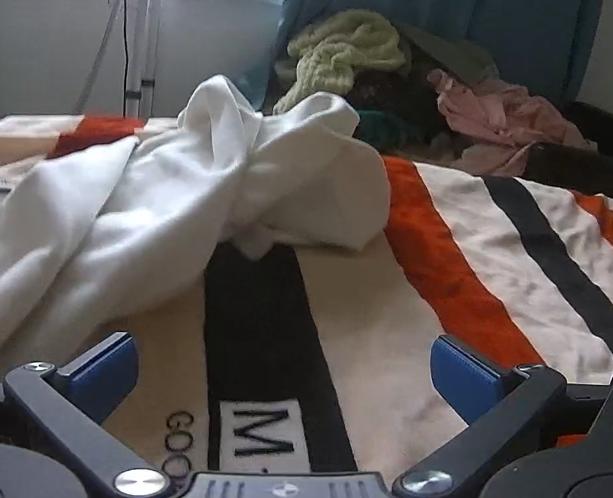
how far away is the spot at pixel [390, 45] from the camera in this shot
No need to be exact.
=> 145 centimeters
Judging from the image, how far is the crumpled white garment at [122, 225] from the cream blanket at [545, 265]? No need to be exact.
=> 52 centimeters
What's the distance from my viewpoint to the cream blanket at [545, 265]? No need to be exact.
=> 60 centimeters
From the camera's point of view, how much farther is the spot at pixel [338, 262] than the crumpled white garment at [122, 225]? No need to be exact.
=> 16 centimeters
Depth reading at the spot at pixel [524, 80]? No need to be exact.
=> 188 centimeters
Going by depth from the camera, is the spot at pixel [563, 39] the nearer one relative to the spot at pixel [157, 443]? Write 1 for yes and 0 for no.
=> 0
What depth does the camera see the spot at pixel [20, 394] at? No need to be exact.
=> 8 centimeters
What's the z-distance of the spot at pixel [110, 362] from the camera? No need to be exact.
=> 12 centimeters
